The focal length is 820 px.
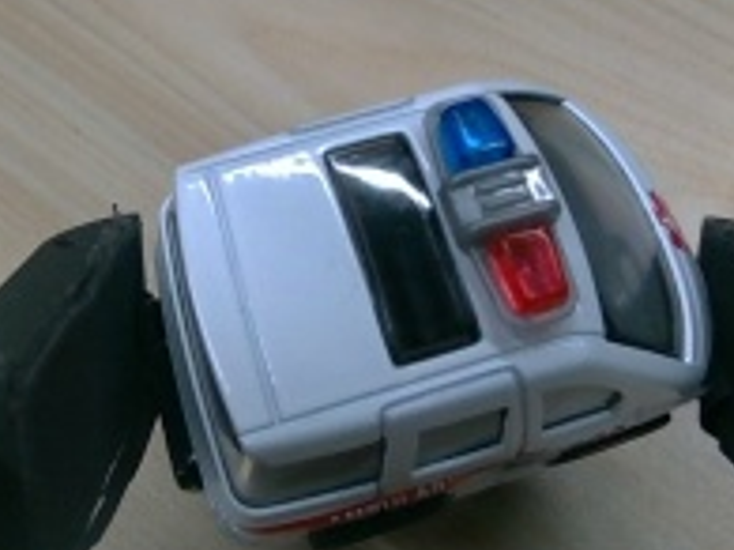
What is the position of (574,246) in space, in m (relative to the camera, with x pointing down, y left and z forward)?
(-0.003, -0.019, 0.076)

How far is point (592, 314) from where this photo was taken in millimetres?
76

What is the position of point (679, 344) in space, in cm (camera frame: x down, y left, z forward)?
(0.7, -3.1, 8.2)

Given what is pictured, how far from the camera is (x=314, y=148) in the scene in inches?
3.19

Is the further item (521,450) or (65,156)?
(65,156)

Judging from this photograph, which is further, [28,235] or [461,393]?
[28,235]

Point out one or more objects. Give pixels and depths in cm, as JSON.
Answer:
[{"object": "white toy police car", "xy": [427, 310], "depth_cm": 7.4}]

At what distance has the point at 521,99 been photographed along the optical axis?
0.286ft

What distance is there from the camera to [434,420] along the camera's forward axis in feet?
0.239

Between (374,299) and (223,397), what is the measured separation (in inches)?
0.62

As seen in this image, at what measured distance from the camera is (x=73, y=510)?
0.235 ft

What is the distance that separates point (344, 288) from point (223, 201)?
15 mm

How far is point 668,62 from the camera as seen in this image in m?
0.165

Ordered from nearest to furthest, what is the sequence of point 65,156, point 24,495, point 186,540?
point 24,495 < point 186,540 < point 65,156

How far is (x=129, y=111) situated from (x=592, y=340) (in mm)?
110

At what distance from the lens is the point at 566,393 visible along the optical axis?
0.077 metres

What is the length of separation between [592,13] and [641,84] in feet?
0.064

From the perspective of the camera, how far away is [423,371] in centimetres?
7.2
